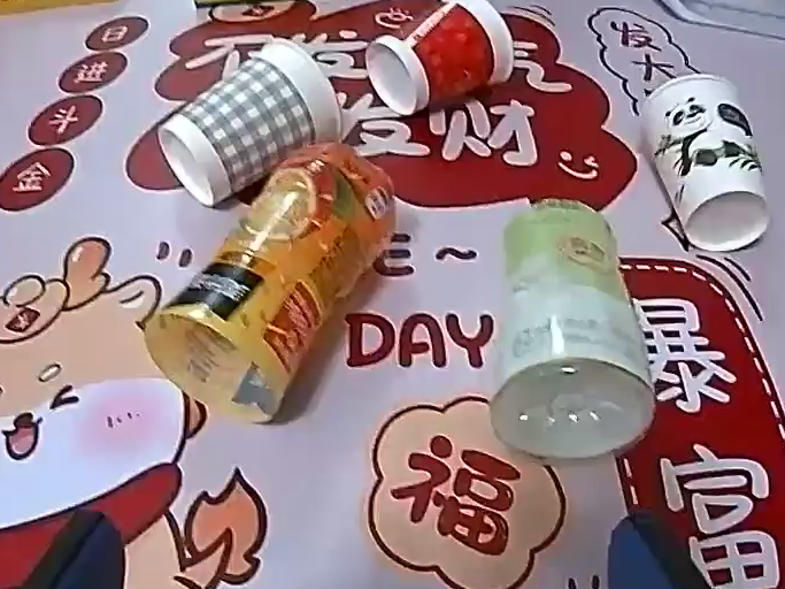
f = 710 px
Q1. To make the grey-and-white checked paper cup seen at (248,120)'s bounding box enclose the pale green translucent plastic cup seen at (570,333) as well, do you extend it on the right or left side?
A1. right

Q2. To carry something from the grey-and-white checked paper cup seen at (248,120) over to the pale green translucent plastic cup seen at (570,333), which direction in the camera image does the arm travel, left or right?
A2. right

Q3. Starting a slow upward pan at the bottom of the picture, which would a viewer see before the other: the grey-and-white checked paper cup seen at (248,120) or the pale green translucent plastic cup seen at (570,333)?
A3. the pale green translucent plastic cup

